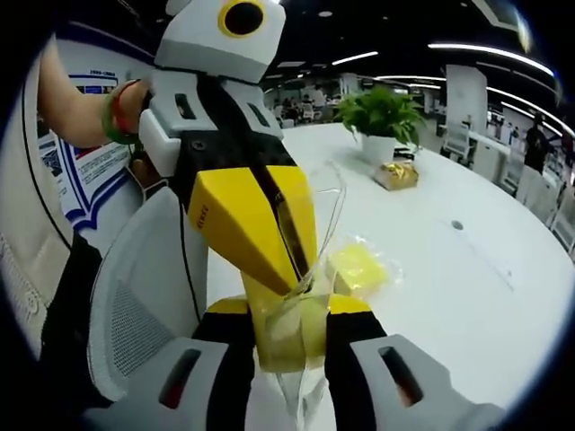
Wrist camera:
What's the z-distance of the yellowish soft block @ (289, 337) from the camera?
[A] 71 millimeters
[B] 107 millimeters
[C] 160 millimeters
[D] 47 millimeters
A
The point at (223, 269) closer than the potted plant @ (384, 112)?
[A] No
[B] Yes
B
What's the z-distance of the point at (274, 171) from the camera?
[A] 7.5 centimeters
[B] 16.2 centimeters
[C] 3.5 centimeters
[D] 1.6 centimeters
A
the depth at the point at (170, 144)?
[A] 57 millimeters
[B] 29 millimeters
A
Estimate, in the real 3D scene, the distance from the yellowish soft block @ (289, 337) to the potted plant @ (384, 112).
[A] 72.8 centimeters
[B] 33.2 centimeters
A
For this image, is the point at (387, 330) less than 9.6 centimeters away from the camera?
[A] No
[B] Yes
A
